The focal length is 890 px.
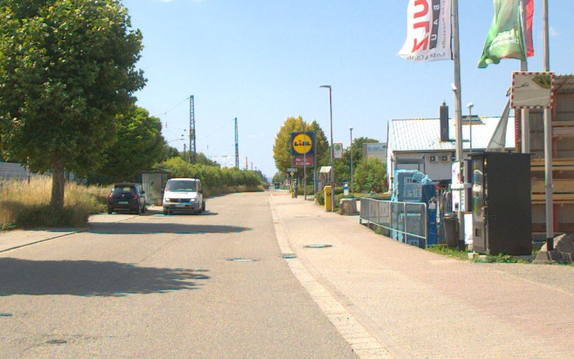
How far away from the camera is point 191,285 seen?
14.4 metres

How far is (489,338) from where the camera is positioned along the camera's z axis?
8.85 m

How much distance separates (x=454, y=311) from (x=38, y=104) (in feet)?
75.1

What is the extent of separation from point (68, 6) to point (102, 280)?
62.5 ft

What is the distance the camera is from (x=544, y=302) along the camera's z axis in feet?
36.4

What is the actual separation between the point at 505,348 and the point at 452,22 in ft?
42.1

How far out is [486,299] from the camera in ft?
38.4

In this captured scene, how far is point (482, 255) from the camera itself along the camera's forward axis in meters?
17.2

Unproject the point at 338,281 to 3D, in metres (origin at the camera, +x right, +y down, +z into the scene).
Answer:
(0.84, 1.61, 14.73)

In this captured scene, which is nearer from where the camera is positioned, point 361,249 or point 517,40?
point 517,40

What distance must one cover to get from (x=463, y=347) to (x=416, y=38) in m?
12.9

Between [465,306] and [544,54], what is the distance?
404 inches

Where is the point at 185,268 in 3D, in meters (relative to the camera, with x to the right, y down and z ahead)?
(-2.01, 1.67, 17.60)

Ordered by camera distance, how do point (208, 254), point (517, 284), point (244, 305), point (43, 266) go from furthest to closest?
1. point (208, 254)
2. point (43, 266)
3. point (517, 284)
4. point (244, 305)

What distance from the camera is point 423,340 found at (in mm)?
8877

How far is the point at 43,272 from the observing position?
53.6 feet

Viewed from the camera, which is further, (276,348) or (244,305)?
(244,305)

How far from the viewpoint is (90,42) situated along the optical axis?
3256cm

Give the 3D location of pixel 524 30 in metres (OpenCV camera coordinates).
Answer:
(4.76, -2.84, 18.10)

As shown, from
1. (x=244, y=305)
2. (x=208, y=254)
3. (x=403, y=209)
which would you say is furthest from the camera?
(x=403, y=209)

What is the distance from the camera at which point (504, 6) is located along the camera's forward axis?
1864 cm

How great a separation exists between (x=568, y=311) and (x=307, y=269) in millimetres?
7571
